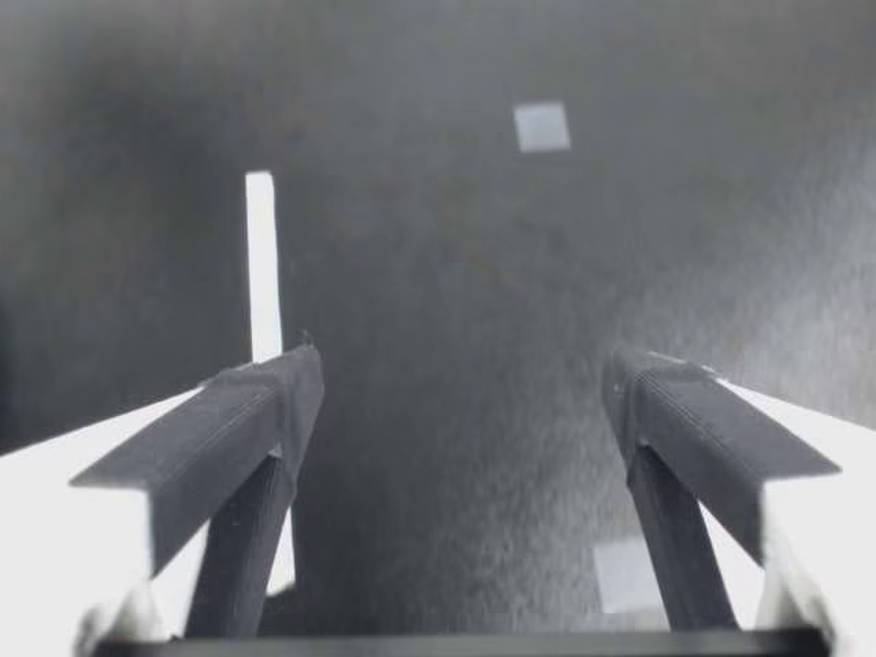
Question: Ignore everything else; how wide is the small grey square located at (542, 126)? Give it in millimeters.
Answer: Approx. 19 millimeters.

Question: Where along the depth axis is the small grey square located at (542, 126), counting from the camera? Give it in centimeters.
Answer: Approx. 32.2 centimeters.

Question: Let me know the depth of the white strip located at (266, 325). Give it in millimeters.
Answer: Approx. 294 millimeters.

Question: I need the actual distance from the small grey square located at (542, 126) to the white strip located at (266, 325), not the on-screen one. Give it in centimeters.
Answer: Approx. 12.3 centimeters.

